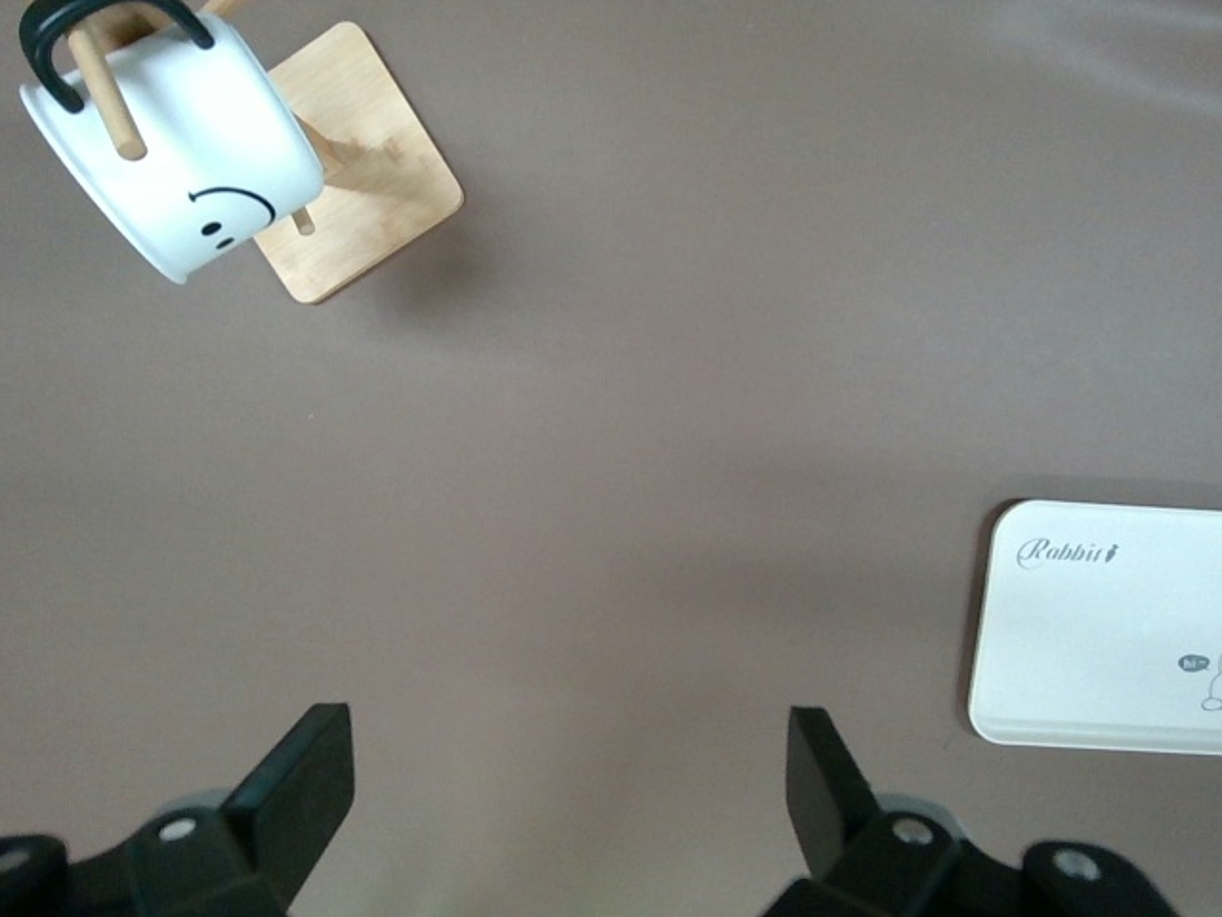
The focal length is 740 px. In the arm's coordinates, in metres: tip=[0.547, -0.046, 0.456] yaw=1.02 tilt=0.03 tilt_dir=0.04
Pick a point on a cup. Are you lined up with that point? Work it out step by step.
Cup: at (231, 163)
Spot straight below the gripper: (597, 480)
Gap right in the image ≈ -0.149 m
Gap up in the image ≈ 0.178 m
Image right, in the arm's axes = (cos(yaw), sin(yaw)) = (cos(1.02), sin(1.02)) = (0.523, 0.852)
Image up, in the arm's axes = (-sin(yaw), cos(yaw)) = (-0.852, 0.523)
Move = gap right × image right + gap up × image up = -0.149 × (0.523, 0.852) + 0.178 × (-0.852, 0.523) = (-0.230, -0.034) m
Target = tip + move = (0.547, -0.046) + (-0.230, -0.034) = (0.317, -0.080) m
Length of the move = √((-0.230)² + (-0.034)²) = 0.232 m
Lined up (within 0.02 m)? 0.232 ≥ 0.02, so no
